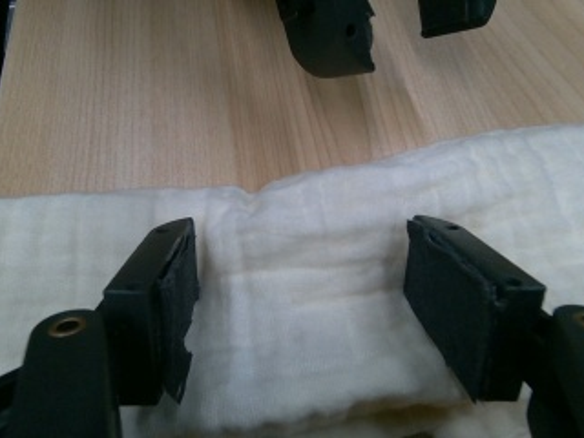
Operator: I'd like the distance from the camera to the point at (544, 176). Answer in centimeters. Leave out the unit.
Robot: 10.8
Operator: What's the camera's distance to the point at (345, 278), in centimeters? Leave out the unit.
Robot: 9.3
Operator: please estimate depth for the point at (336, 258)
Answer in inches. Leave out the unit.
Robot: 3.7
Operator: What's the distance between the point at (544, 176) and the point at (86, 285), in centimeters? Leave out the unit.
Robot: 12.0
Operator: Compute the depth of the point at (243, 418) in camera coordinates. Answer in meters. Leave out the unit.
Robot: 0.078
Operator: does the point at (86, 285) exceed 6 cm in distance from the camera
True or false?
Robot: True.
